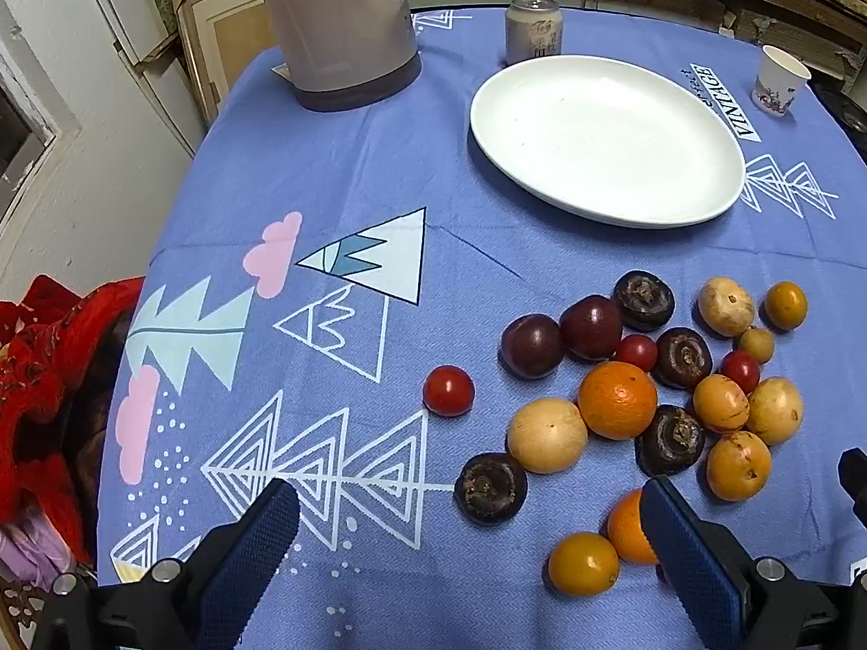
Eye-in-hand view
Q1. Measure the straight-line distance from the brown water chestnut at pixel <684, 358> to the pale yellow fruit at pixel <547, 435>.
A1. 10.9 centimeters

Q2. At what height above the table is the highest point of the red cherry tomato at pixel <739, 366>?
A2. 2.4 centimeters

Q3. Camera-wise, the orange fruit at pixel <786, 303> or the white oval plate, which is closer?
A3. the orange fruit

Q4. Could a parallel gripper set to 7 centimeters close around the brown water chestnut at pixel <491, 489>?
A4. yes

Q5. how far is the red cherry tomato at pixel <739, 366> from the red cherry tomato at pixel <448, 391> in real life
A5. 19.1 centimeters

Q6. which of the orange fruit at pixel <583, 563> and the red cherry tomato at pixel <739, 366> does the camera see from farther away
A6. the red cherry tomato

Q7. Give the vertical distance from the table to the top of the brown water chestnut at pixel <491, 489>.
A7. 2.1 centimeters

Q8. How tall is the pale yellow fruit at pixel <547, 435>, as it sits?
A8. 2.9 centimeters

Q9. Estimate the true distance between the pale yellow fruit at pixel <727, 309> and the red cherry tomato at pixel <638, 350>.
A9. 7.9 centimeters

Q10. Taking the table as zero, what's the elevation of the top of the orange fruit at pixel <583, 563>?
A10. 3.4 centimeters

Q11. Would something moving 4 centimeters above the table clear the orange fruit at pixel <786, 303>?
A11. yes

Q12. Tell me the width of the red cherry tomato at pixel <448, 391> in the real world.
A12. 3.0 centimeters

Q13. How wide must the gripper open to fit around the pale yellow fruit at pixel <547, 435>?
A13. 4.5 centimeters

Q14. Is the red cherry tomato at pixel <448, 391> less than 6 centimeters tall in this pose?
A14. yes

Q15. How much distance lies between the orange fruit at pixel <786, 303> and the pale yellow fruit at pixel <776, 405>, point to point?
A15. 8.9 centimeters

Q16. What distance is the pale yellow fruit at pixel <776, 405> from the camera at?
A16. 21.8 centimeters

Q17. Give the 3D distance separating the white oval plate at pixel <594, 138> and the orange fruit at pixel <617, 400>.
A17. 26.4 centimeters

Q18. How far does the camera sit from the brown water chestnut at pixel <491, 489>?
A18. 22.6 centimeters

